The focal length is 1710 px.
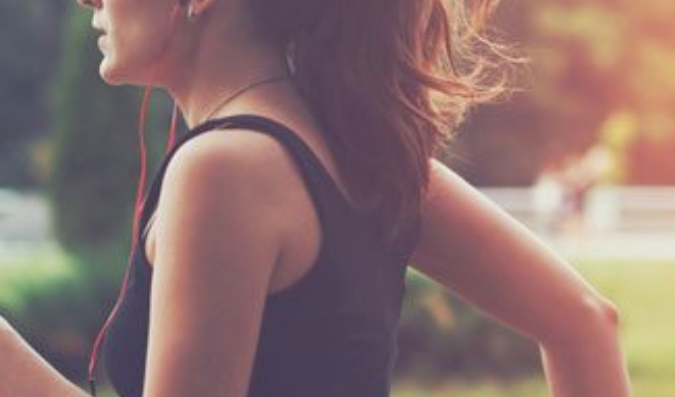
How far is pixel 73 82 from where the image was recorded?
40.4 feet

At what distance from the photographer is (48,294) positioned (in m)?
11.0

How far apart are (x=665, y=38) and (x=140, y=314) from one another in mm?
34718

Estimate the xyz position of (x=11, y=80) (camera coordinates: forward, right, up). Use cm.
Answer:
(3706, -705, 256)

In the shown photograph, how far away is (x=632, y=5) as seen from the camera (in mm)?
34012

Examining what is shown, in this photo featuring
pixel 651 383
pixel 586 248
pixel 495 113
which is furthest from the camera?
pixel 495 113

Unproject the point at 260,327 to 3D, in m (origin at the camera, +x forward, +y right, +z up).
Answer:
(1.55, -0.07, -0.12)

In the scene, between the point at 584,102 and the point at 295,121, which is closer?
the point at 295,121

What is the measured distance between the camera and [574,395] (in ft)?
6.05

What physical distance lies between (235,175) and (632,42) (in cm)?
3352

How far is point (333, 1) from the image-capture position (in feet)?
5.64

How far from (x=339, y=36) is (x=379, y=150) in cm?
14

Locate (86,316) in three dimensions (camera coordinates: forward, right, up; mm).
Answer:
(10946, -1611, -759)

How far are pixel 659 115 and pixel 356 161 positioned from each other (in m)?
33.6

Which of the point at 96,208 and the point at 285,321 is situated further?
the point at 96,208

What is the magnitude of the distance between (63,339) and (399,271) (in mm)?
9343

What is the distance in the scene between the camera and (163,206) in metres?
1.53

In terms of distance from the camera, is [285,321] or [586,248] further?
[586,248]

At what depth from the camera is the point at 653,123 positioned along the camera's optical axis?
3436cm

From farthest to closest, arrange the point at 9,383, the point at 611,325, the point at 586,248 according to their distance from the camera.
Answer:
the point at 586,248
the point at 611,325
the point at 9,383

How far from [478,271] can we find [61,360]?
9.11 metres

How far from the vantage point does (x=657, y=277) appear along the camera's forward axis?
16559 mm

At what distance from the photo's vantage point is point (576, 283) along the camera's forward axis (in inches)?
72.3
